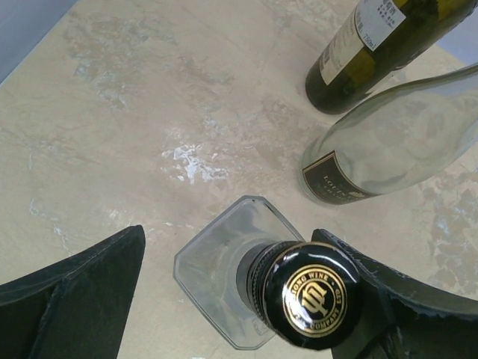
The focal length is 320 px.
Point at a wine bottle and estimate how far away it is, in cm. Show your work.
Pixel: (414, 127)
Edge pixels: (418, 81), (452, 162)
Apparent size = sqrt((452 - 418)^2 + (162 - 81)^2) = 88 px
Actual size ≈ 6.3 cm
Distance = focal length * actual size / apparent size = 320 * 6.3 / 88 = 22.9 cm
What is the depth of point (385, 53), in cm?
28.1
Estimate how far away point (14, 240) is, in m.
0.32
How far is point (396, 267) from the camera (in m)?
0.39
